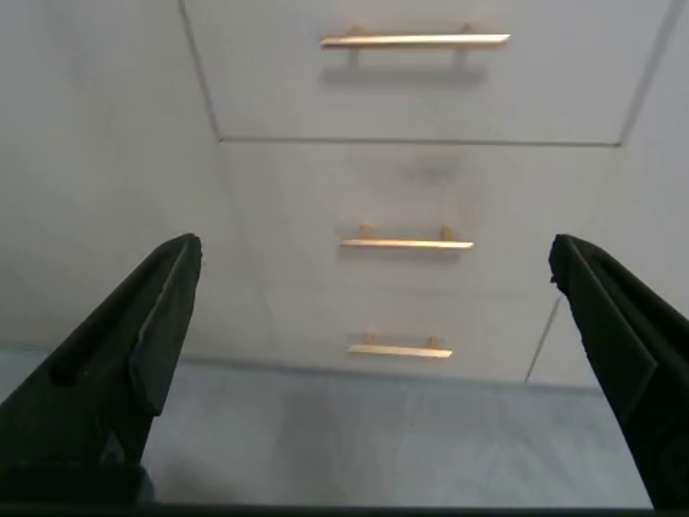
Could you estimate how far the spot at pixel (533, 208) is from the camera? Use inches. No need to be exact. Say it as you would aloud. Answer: Eighteen inches.
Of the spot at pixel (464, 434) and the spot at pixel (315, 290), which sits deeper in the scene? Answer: The spot at pixel (464, 434).
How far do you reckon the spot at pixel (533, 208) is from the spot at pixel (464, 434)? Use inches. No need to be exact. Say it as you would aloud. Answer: Seventeen inches.
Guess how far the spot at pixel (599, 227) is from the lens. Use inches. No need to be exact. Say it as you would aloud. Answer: Nineteen inches.
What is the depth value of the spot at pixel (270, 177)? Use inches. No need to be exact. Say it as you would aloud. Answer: Nineteen inches.
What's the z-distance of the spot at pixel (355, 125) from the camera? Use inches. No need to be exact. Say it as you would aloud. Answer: Seventeen inches.
